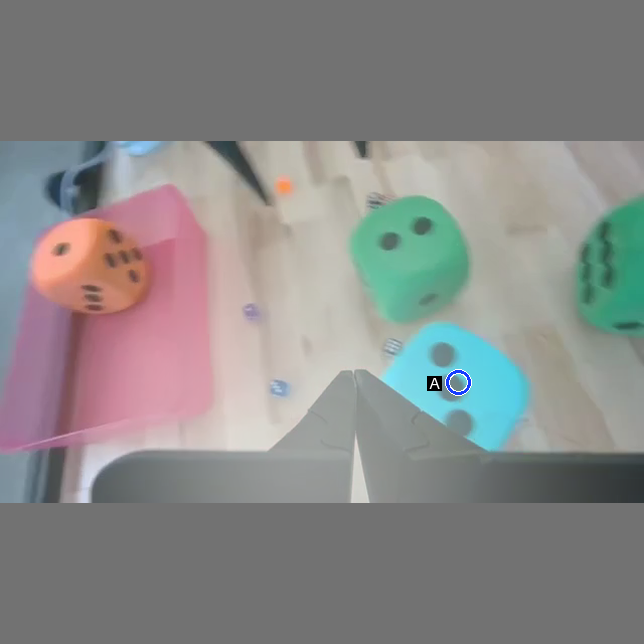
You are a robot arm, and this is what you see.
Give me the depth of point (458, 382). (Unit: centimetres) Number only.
20.0
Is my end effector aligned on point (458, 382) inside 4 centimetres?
no
